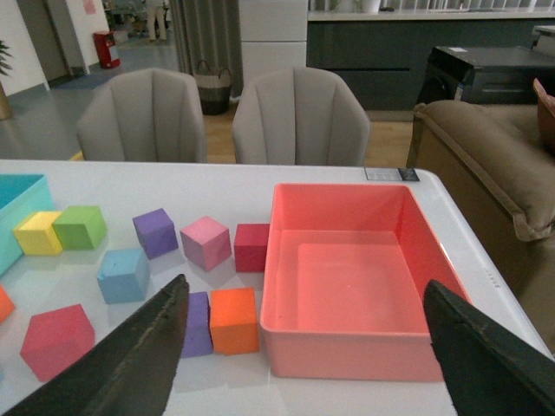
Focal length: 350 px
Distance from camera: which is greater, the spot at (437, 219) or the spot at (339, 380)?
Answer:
spot at (437, 219)
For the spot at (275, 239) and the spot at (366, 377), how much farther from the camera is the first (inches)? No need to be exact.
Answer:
6
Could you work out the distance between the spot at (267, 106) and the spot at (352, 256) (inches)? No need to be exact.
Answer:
27
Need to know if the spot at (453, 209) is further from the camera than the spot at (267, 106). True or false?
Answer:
False.
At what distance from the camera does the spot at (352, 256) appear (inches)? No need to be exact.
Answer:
25
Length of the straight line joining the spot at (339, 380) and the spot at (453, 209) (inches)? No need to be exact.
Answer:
20
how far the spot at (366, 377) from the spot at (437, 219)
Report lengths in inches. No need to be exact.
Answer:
17
